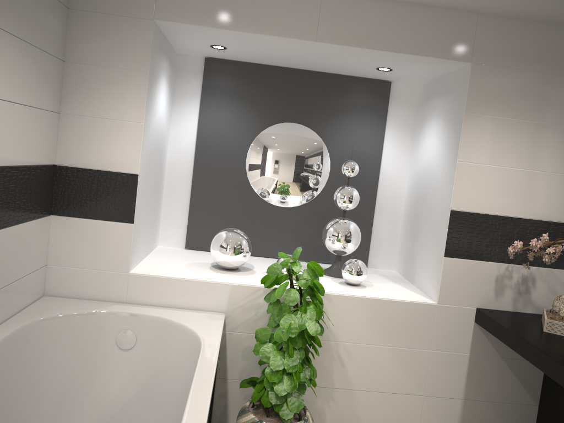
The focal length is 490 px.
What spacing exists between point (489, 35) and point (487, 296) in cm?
151

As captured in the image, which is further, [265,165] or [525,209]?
[265,165]

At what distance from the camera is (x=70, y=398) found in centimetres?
249

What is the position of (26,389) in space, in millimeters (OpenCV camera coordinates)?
(-1196, 908, 2282)

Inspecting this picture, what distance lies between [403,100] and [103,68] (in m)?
2.10

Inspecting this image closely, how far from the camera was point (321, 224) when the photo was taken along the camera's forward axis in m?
3.61

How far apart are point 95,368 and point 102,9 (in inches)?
75.3

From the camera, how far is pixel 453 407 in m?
2.91

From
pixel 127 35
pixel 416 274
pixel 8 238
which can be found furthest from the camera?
pixel 416 274

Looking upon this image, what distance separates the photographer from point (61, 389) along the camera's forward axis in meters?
2.46

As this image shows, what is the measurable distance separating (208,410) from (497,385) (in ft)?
6.58

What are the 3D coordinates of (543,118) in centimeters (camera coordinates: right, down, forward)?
(151, -44, 282)

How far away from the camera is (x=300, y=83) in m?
3.53

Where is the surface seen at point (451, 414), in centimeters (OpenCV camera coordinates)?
(102, 131, 292)

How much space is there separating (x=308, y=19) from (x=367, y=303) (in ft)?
5.39

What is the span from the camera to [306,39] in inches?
106

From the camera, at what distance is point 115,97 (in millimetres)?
2661

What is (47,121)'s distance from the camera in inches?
98.8

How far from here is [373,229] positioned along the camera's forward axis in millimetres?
3670

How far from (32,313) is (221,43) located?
1849 mm

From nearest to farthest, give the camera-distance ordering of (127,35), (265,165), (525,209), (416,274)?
(127,35)
(525,209)
(416,274)
(265,165)

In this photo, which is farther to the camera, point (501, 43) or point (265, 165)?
point (265, 165)

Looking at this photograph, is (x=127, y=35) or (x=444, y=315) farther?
(x=444, y=315)
